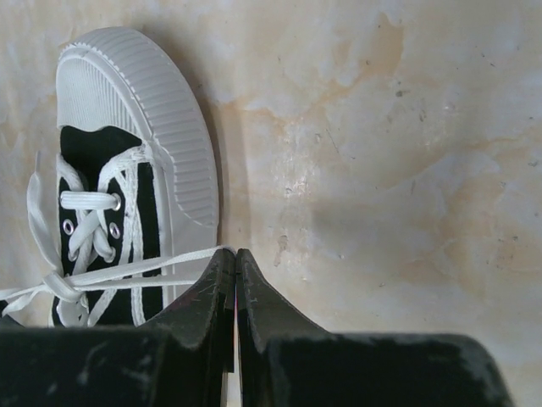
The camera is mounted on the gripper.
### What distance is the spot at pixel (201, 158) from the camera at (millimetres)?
174 millimetres

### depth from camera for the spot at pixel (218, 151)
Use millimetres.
188 millimetres

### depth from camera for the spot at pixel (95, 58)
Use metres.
0.163 metres

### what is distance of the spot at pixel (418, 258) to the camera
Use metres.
0.144 metres

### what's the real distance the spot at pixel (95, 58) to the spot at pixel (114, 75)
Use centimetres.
1.4 centimetres

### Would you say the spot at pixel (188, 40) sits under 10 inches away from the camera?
yes

